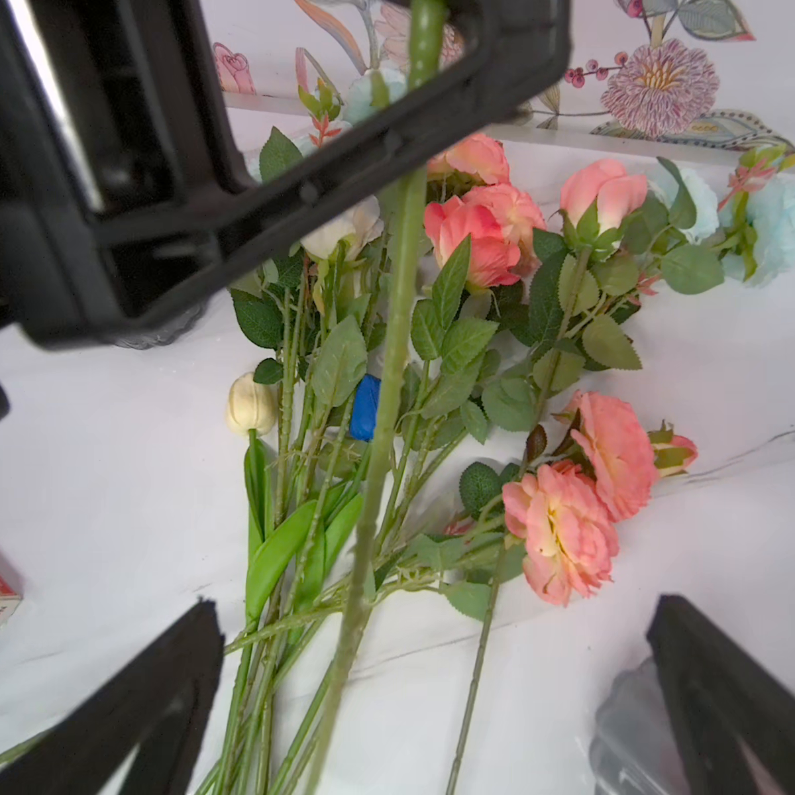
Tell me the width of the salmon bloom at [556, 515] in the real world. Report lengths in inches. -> 1.9 inches
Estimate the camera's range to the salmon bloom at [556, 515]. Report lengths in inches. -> 9.5 inches
